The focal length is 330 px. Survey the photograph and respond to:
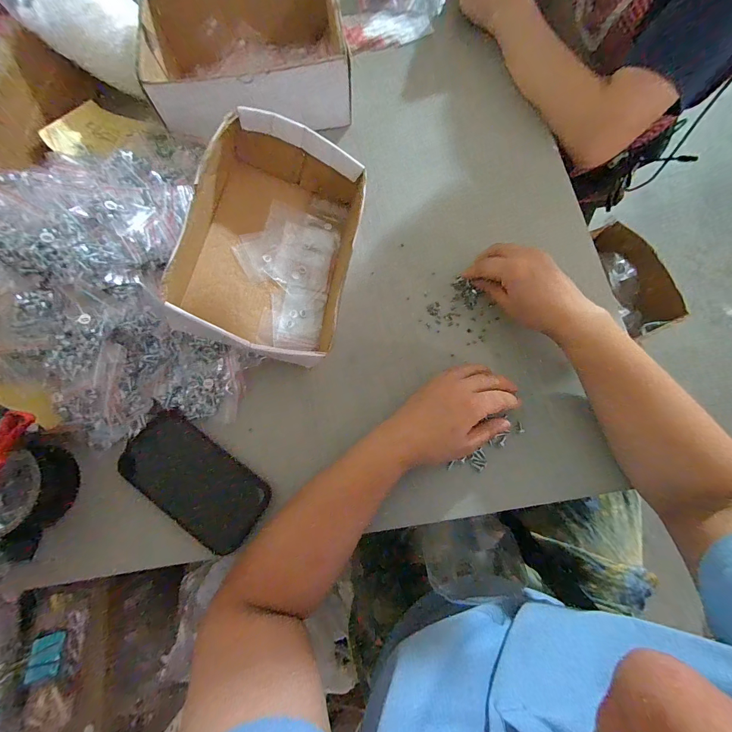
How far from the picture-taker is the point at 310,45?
1.630ft

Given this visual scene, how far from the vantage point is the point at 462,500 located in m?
0.354

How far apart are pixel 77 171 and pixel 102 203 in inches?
4.41

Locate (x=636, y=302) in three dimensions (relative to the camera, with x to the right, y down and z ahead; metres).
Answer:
(0.701, -0.164, 0.862)

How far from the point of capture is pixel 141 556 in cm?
46.2

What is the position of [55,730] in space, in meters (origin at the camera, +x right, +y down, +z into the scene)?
(-0.331, 0.388, 0.354)

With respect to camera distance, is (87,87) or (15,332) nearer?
(15,332)

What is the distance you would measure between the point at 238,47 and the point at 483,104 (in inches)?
14.84

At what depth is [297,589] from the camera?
282 millimetres

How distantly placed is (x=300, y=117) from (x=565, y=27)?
58.9 centimetres

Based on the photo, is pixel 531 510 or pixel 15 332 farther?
pixel 531 510

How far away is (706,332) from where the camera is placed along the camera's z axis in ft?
4.721

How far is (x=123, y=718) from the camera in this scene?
40.6cm

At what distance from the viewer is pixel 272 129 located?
1.227 ft

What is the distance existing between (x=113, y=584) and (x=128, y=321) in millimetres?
349

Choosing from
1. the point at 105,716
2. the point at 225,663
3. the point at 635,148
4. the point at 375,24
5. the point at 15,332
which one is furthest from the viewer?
the point at 635,148

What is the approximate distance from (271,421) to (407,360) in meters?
0.173

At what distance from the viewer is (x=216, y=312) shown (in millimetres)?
357

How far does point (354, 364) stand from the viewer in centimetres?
39.0

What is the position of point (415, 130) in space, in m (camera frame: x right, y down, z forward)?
(0.072, -0.341, 0.481)

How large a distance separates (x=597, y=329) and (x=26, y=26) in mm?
734

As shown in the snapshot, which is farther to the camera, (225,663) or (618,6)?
(618,6)

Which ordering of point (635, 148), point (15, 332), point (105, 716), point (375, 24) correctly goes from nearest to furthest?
1. point (15, 332)
2. point (105, 716)
3. point (375, 24)
4. point (635, 148)
